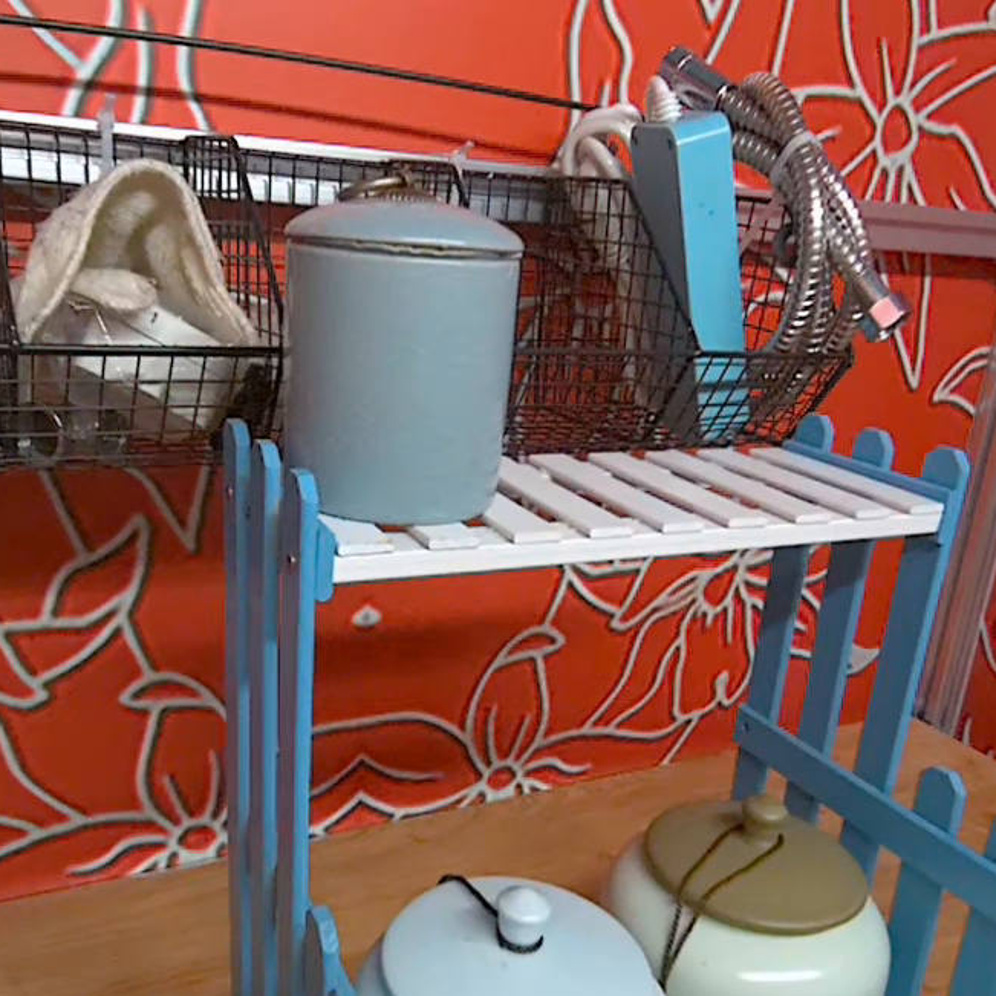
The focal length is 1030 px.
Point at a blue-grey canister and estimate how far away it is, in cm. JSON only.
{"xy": [404, 268], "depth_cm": 30.9}
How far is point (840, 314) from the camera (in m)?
0.541
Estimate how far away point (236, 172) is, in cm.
51.9
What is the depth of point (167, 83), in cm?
52.0
